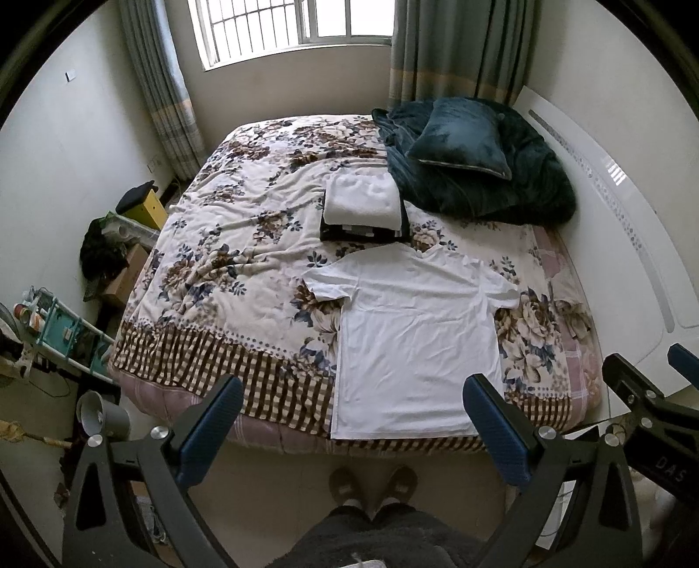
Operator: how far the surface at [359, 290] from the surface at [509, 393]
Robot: 21.2 inches.
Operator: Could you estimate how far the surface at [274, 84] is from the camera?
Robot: 56.3 inches.
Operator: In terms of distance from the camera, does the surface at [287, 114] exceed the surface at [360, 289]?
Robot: Yes.
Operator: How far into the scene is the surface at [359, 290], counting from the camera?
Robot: 31.3 inches.
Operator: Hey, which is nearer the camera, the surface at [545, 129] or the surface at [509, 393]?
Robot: The surface at [509, 393].
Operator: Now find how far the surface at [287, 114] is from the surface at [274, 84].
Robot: 11.1 inches.
